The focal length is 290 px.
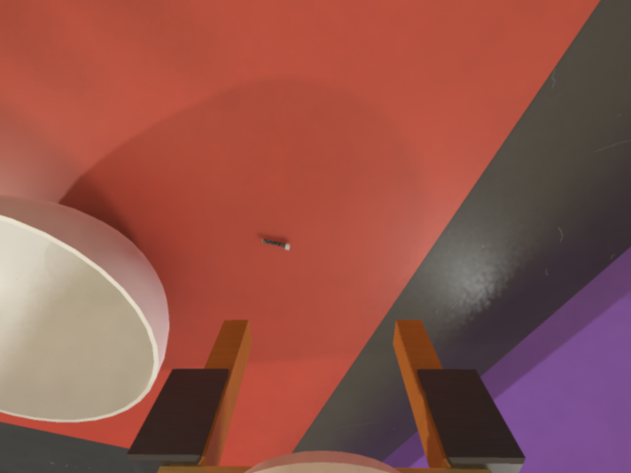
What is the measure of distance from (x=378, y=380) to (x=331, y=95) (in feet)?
0.928

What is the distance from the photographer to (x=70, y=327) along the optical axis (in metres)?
0.260

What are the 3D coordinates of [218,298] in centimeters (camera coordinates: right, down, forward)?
(-8.8, 5.6, 26.5)

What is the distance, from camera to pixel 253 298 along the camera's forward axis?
0.265 meters

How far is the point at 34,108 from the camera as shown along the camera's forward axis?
7.59 inches

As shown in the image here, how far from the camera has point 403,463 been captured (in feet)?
1.683

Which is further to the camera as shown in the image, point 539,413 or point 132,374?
point 539,413

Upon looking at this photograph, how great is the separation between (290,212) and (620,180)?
244 millimetres

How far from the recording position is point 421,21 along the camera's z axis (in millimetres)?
172

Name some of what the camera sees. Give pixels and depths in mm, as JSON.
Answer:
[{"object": "bowl", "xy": [72, 314], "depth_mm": 262}, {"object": "bolt", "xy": [277, 244], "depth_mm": 234}]

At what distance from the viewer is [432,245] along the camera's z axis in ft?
0.791

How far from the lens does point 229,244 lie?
0.239 metres

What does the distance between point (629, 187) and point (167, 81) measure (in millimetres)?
333

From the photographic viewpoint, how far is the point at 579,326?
0.360 metres

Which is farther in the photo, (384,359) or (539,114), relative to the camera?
(384,359)

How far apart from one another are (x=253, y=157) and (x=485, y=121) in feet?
0.521

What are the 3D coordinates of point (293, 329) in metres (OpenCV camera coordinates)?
(-0.021, 0.090, 0.282)

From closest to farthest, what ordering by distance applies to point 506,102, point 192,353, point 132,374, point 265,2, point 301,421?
point 265,2, point 506,102, point 132,374, point 192,353, point 301,421
